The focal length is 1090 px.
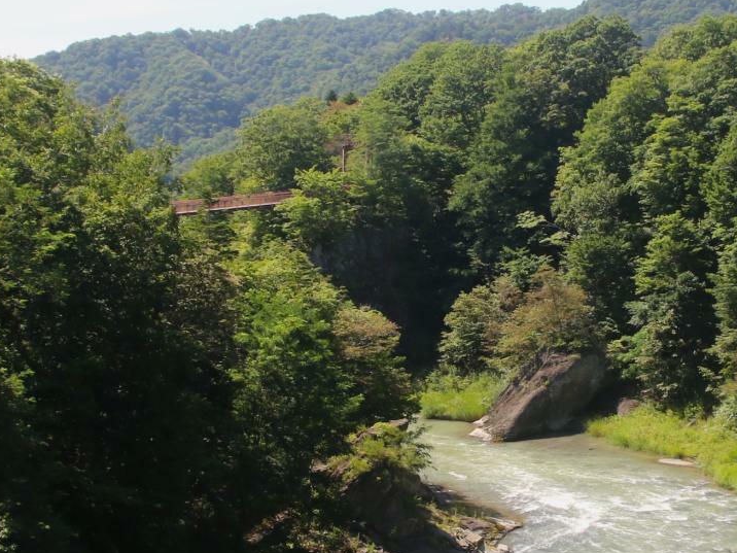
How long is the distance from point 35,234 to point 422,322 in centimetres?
4568

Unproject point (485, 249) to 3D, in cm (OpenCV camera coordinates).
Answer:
(736, -158, 6664)

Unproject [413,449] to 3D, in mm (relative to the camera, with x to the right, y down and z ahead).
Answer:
(1514, 5541, 34417)

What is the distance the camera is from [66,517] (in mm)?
22951

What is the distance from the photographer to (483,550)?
32404mm

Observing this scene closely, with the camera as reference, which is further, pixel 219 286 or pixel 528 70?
pixel 528 70

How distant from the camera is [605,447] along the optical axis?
4925 cm

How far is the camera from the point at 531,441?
51.1m

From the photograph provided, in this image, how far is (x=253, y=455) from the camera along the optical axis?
2719 cm

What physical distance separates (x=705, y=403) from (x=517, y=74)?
109 ft

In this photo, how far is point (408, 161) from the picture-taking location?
230 feet

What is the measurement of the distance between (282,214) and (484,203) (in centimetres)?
1445

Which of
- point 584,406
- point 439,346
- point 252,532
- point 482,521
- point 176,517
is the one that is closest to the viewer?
point 176,517

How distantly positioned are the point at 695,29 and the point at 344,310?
1840 inches

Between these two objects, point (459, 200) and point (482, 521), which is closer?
point (482, 521)

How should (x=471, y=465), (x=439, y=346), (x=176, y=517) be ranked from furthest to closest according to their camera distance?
(x=439, y=346) → (x=471, y=465) → (x=176, y=517)

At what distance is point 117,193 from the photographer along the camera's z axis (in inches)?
1043

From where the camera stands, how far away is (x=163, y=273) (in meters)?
26.0

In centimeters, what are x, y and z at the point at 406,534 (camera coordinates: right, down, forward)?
(117, 761, 3154)

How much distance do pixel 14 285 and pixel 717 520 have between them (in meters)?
24.3

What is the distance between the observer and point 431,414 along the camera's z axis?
56.3 metres

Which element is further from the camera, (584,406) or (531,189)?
(531,189)

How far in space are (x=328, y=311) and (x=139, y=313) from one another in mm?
11708
